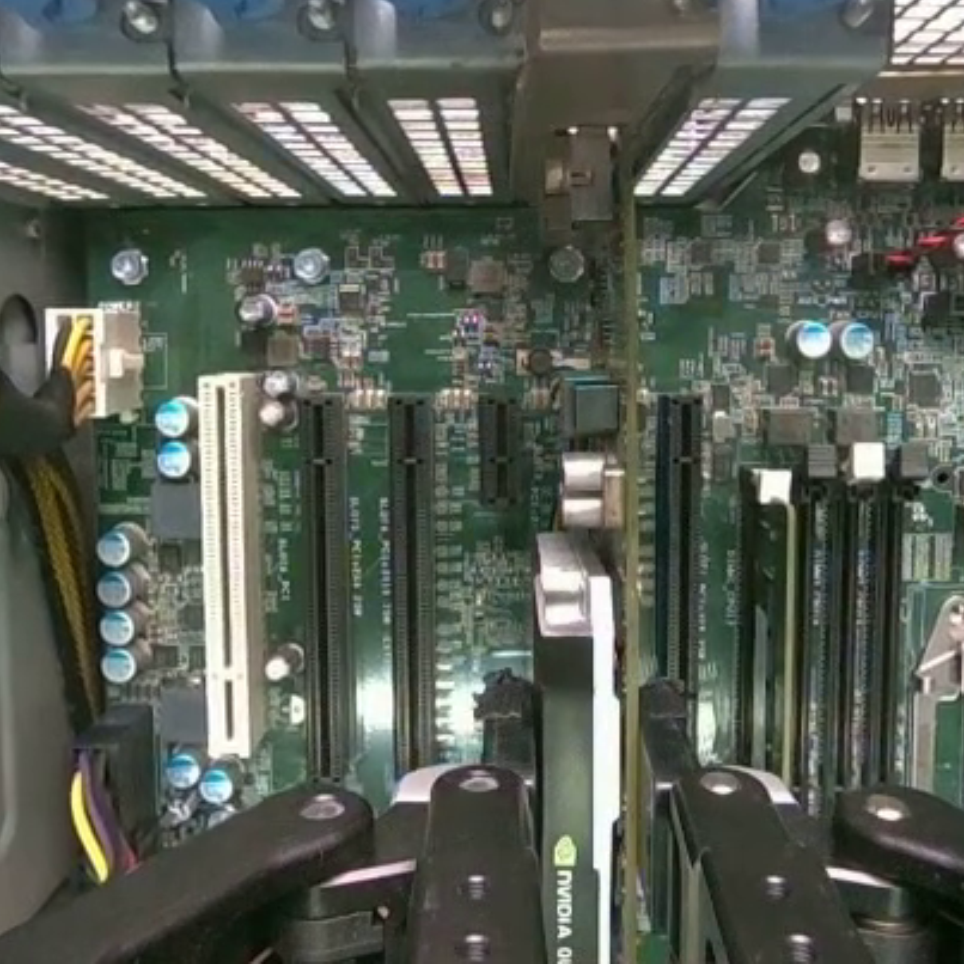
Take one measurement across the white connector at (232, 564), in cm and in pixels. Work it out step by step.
Actual span ≈ 8.5 cm
Endpoints: (228, 374), (237, 754)
Apparent span = √((237 - 228)² + (754 - 374)²) = 380 px
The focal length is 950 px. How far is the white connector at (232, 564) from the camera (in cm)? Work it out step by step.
Distance = focal length · actual span / apparent span = 950 · 8.5 / 380 = 21.2 cm
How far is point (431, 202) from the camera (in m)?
0.212
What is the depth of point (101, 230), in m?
0.217
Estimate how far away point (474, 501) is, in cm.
22.1
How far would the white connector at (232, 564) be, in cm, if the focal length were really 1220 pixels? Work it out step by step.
Distance = focal length · actual span / apparent span = 1220 · 8.5 / 380 = 27.3 cm
